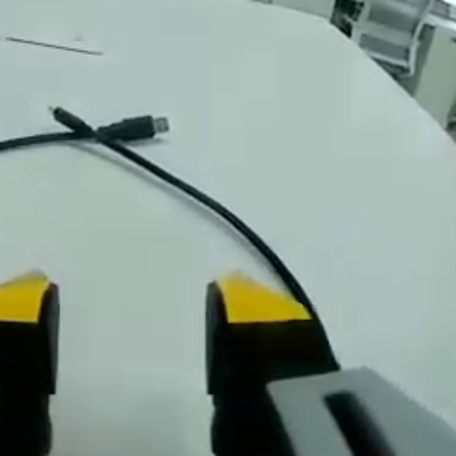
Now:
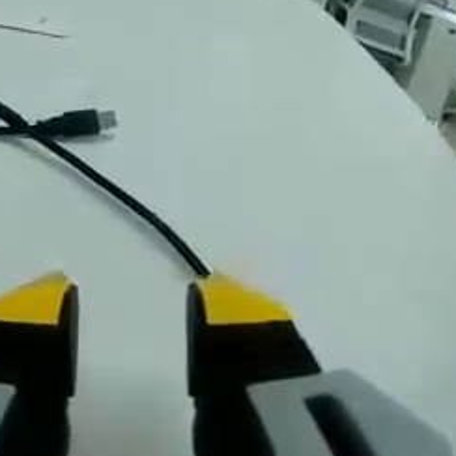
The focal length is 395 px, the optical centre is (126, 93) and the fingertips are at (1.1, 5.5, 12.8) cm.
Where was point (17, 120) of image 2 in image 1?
[82, 126]
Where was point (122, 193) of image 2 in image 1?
[189, 186]
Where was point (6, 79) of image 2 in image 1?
[57, 91]
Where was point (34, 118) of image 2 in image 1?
[96, 124]
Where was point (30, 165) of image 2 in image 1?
[95, 167]
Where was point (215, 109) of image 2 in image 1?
[250, 115]
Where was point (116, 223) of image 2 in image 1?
[184, 220]
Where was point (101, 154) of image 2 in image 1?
[160, 155]
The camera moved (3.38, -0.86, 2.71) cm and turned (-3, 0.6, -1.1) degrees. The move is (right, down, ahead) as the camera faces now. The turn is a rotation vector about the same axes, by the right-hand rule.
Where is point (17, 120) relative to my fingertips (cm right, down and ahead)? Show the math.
Same point in image 1: (82, 126)
Lens distortion: small
Corrected for the turn = (82, 126) rotated by (3, -0.6, 1.1) degrees = (78, 104)
Shift in x = 78 - 17 = 61 px
Pixels from centre = 78 - 126 = -48 px
Depth = (focal length · move right - pixels from centre · move ahead) / shift = (395 · 3.38 - (-48) · 2.71) / 61 = (1335.1 - (-130.08)) / 61 = 1465.18 / 61 = 24.0 cm
Right of the camera ≈ -6.8 cm
Down from the camera ≈ 1.7 cm
Offset = (right, down, depth) - fingertips = (-6.8, 1.7, 24.0) - (1.1, 5.5, 12.8) = (-7.9, -3.8, 11.2) cm
Is that point where the fingertips would close? no
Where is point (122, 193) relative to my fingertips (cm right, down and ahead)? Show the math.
Same point in image 1: (189, 186)
Lens distortion: small
Corrected for the turn = (189, 186) rotated by (3, -0.6, 1.1) degrees = (183, 165)
Shift in x = 183 - 122 = 61 px
Pixels from centre = 183 - 126 = 57 px
Depth = (focal length · move right - pixels from centre · move ahead) / shift = (395 · 3.38 - 57 · 2.71) / 61 = (1335.1 - 154.47) / 61 = 1180.63 / 61 = 19.4 cm
Right of the camera ≈ -0.2 cm
Down from the camera ≈ 5.1 cm
Offset = (right, down, depth) - fingertips = (-0.2, 5.1, 19.4) - (1.1, 5.5, 12.8) = (-1.3, -0.4, 6.6) cm
Is that point where the fingertips would close? no
